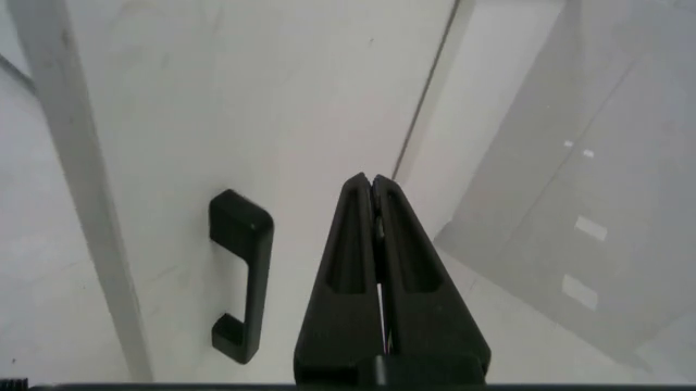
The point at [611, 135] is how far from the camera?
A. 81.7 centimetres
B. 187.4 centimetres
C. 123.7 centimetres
A
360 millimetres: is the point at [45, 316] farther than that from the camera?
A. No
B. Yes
B
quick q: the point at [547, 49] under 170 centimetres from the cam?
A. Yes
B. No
A
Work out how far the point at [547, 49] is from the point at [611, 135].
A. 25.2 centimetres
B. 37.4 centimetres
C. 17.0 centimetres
A
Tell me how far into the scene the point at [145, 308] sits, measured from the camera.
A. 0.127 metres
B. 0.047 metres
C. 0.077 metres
A
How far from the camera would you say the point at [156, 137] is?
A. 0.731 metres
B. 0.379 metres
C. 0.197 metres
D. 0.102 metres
D
